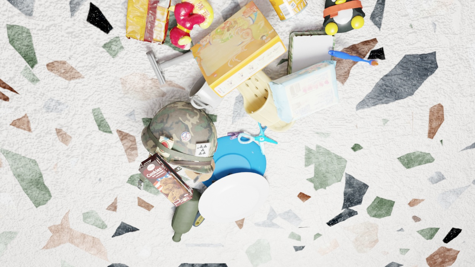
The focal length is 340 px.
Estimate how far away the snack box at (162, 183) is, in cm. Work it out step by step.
Edge pixels: (145, 159), (187, 200)
True span across the line of sight: about 14.3 cm
Span in the image = sqrt((187 - 145)^2 + (200 - 159)^2) = 59 px
Depth = focal length * true span / span in the image = 340 * 14.3 / 59 = 82.4 cm
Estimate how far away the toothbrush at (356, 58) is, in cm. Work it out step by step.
Edge pixels: (328, 52), (378, 64)
True span across the line of sight: about 13.6 cm
Span in the image = sqrt((378 - 328)^2 + (64 - 52)^2) = 51 px
Depth = focal length * true span / span in the image = 340 * 13.6 / 51 = 90.7 cm
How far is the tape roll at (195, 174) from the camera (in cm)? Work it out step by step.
Edge pixels: (185, 173), (214, 163)
True span across the line of sight: about 9.6 cm
Span in the image = sqrt((214 - 185)^2 + (173 - 163)^2) = 31 px
Depth = focal length * true span / span in the image = 340 * 9.6 / 31 = 105.3 cm
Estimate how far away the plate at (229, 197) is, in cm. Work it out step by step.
Edge pixels: (198, 211), (268, 184)
True span across the line of sight: about 24.4 cm
Span in the image = sqrt((268 - 198)^2 + (211 - 184)^2) = 75 px
Depth = focal length * true span / span in the image = 340 * 24.4 / 75 = 110.6 cm
